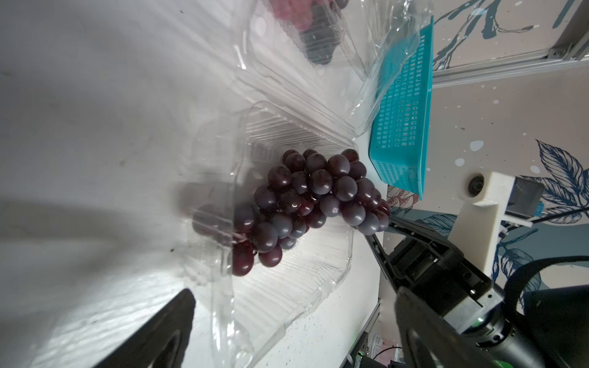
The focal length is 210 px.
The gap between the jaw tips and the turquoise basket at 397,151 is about 40.4 centimetres.
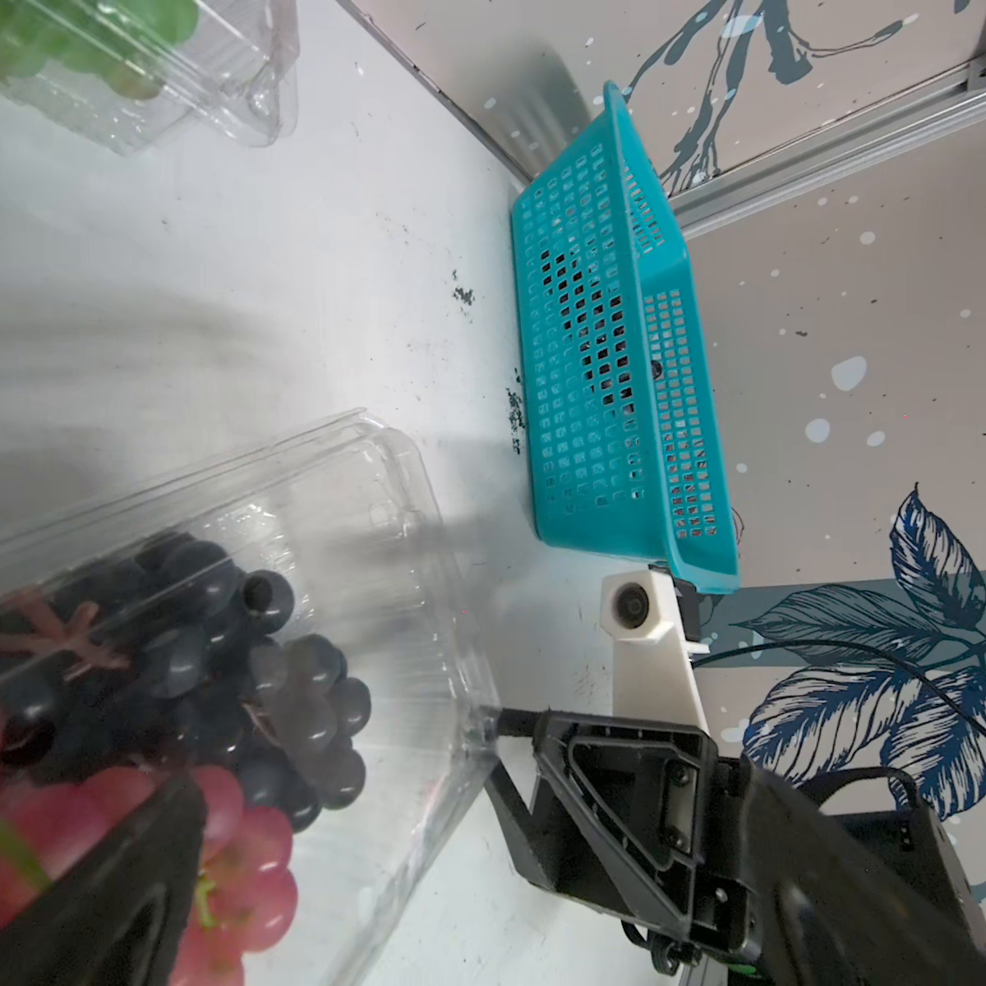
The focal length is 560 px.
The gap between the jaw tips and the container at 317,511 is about 16.5 centimetres.
